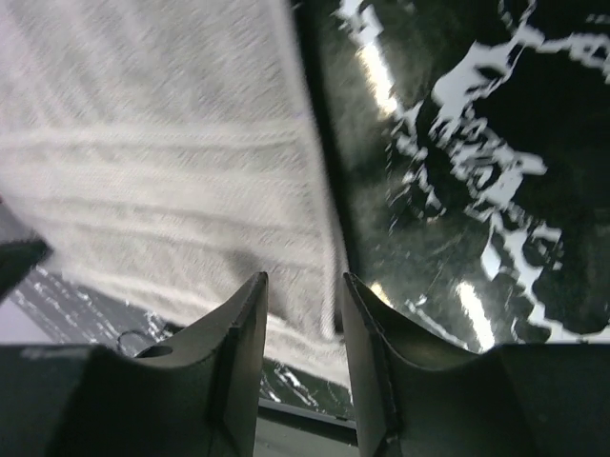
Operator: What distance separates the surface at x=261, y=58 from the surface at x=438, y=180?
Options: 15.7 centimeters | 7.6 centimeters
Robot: 7.6 centimeters
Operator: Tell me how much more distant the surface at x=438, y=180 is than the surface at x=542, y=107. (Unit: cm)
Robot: 2.9 centimeters.
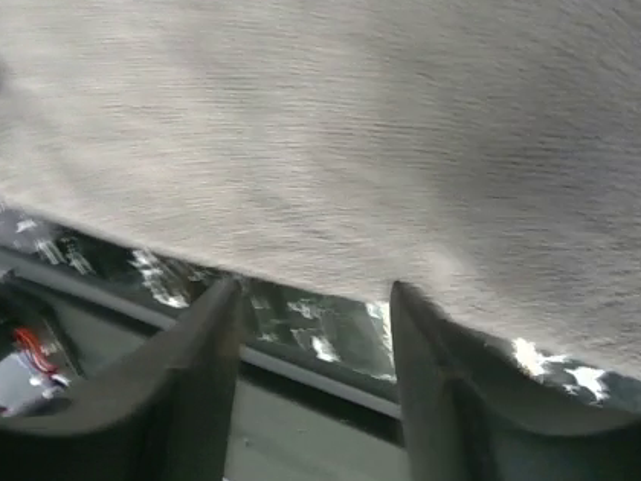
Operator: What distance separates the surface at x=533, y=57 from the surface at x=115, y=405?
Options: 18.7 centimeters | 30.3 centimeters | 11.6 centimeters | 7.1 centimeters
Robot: 11.6 centimeters
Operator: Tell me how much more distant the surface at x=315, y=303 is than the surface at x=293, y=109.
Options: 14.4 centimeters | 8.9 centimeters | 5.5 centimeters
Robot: 5.5 centimeters
